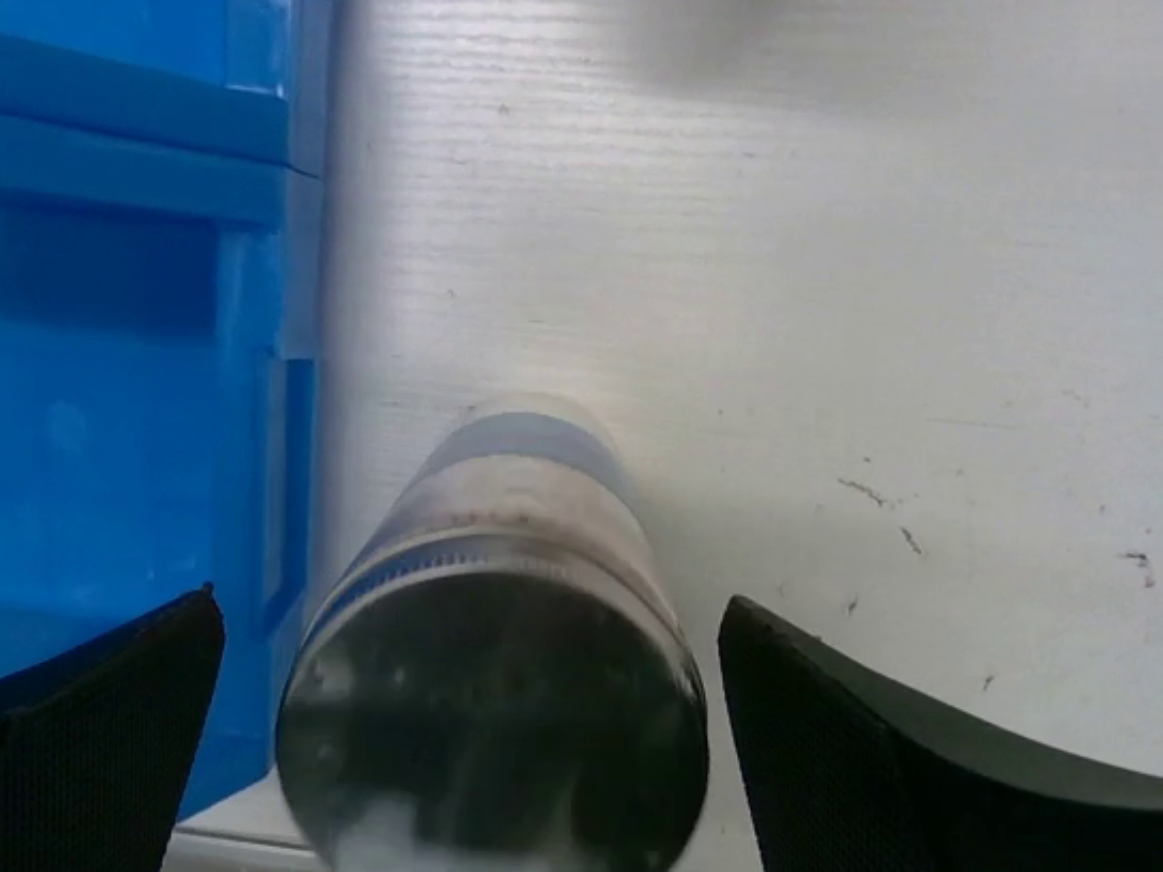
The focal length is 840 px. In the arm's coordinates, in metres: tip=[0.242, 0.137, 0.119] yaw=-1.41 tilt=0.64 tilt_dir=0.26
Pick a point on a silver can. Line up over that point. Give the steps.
Silver can: pixel (490, 742)
Going straight down, the gripper lands at: (467, 614)
Error right in the picture ≈ 0.008 m
Error up in the picture ≈ 0.000 m
Picture right, in the arm's axes = (cos(yaw), sin(yaw)) = (cos(-1.41), sin(-1.41)) = (0.160, -0.987)
Picture up, in the arm's axes = (-sin(yaw), cos(yaw)) = (0.987, 0.160)
Move = error right · picture right + error up · picture up = 0.008 · (0.160, -0.987) + 0.000 · (0.987, 0.160) = (0.001, -0.008) m
Goal = tip + move = (0.242, 0.137) + (0.001, -0.008) = (0.243, 0.129) m
Distance to move = √(0.001² + (-0.008)²) = 0.008 m
Lined up to begin with (within 0.02 m)? 0.008 < 0.02, so yes
